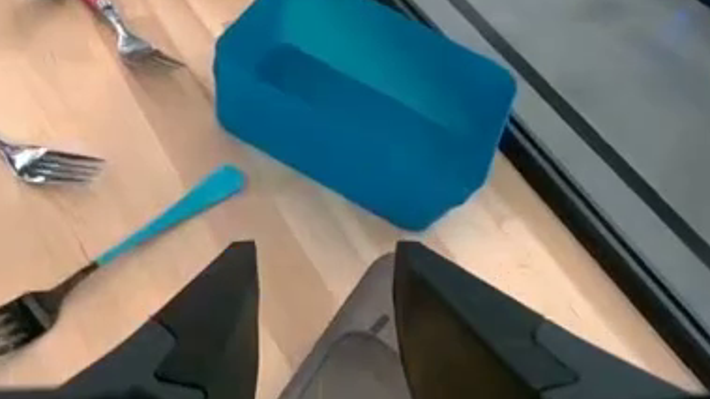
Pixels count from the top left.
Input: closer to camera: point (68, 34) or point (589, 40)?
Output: Point (68, 34)
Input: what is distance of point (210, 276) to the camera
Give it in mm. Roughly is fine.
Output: 90 mm
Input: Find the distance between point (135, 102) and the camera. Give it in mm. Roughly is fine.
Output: 405 mm
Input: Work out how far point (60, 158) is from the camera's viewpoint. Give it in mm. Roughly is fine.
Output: 355 mm
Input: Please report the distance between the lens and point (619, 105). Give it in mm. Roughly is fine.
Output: 2025 mm
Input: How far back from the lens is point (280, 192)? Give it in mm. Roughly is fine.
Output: 405 mm
